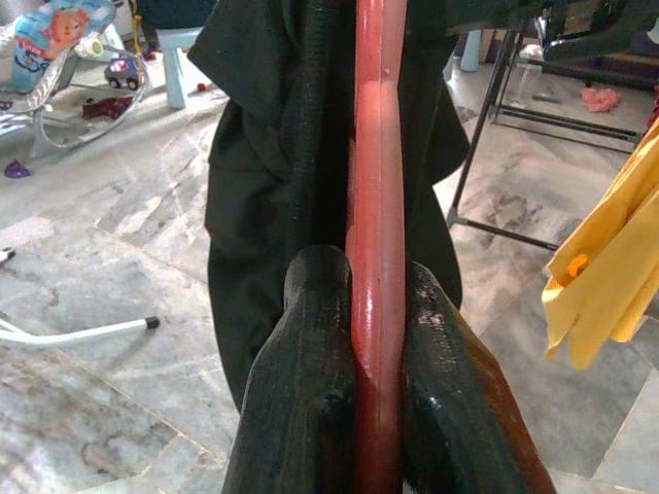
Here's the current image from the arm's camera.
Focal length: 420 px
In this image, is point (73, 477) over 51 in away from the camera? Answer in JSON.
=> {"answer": false}
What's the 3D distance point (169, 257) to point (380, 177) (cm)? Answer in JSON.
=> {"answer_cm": 110.0}
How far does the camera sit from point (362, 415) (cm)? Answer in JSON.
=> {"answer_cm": 6.0}
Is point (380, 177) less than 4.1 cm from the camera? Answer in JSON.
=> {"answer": false}
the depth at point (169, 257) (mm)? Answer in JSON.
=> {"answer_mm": 1084}
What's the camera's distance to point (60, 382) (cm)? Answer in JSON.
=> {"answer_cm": 85.1}
